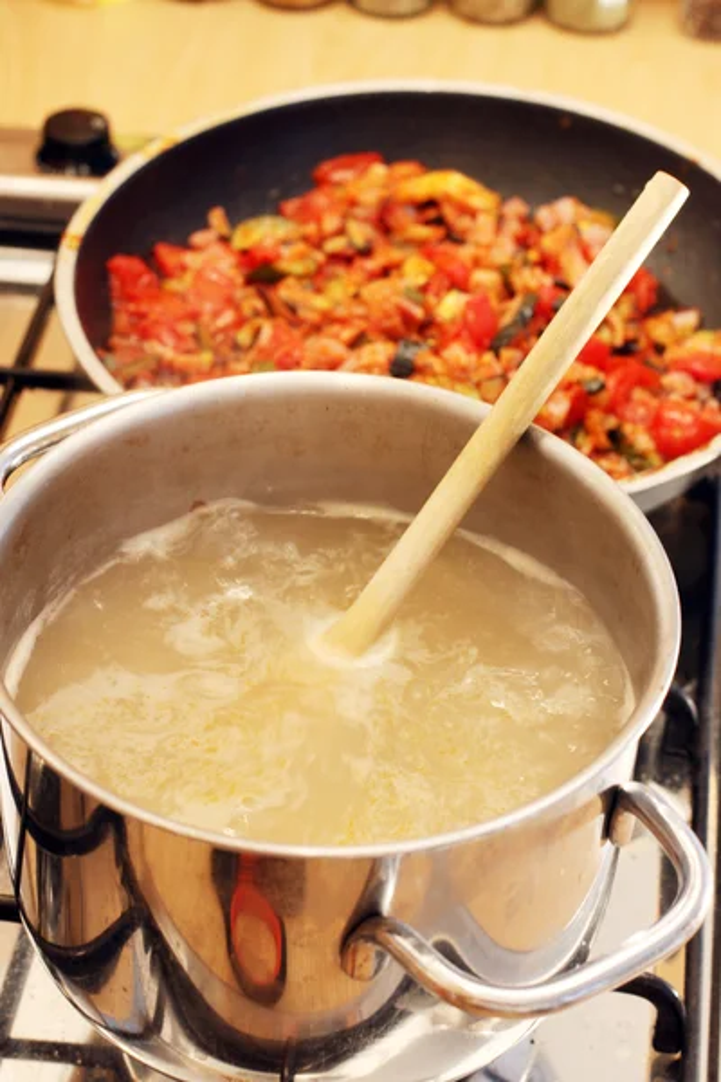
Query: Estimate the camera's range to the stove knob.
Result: 98 cm
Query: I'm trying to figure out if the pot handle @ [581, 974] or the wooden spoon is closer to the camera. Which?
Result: the pot handle
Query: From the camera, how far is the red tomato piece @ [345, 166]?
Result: 103 cm
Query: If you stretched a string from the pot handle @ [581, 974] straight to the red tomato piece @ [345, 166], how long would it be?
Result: 60 cm
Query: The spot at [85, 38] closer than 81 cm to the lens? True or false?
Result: false
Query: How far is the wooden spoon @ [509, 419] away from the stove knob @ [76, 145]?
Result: 44 cm
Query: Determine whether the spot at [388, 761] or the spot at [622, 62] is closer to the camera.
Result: the spot at [388, 761]
